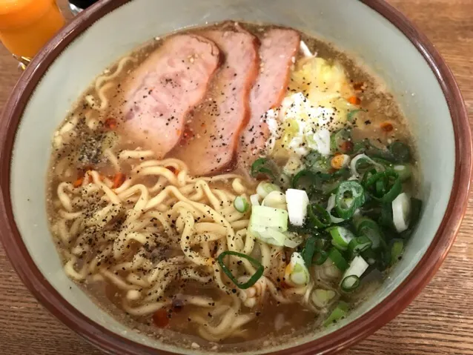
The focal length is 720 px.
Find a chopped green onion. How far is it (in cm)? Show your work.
Position in the image: (231, 276)
Edge pixels: (218, 256), (259, 279)
Size in pixels = √((259 - 218)² + (279 - 256)²) = 47 px
True size ≈ 1.9 cm
Distance from the camera = focal length · true size / size in pixels = 720 · 1.9 / 47 = 29.1 cm
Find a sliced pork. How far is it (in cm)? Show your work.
Position in the image: (222, 105)
Edge pixels: (200, 175), (245, 31)
Size in pixels = √((245 - 200)² + (175 - 31)²) = 151 px
True size ≈ 7.3 cm
Distance from the camera = focal length · true size / size in pixels = 720 · 7.3 / 151 = 34.8 cm
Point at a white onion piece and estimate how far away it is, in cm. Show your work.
Position in the image: (401, 212)
Edge pixels: (400, 232), (402, 193)
Size in pixels = √((402 - 400)² + (232 - 193)²) = 39 px
True size ≈ 1.6 cm
Distance from the camera = focal length · true size / size in pixels = 720 · 1.6 / 39 = 29.5 cm
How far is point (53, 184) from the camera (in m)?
0.334
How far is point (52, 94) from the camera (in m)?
0.336
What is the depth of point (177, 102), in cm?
35.8
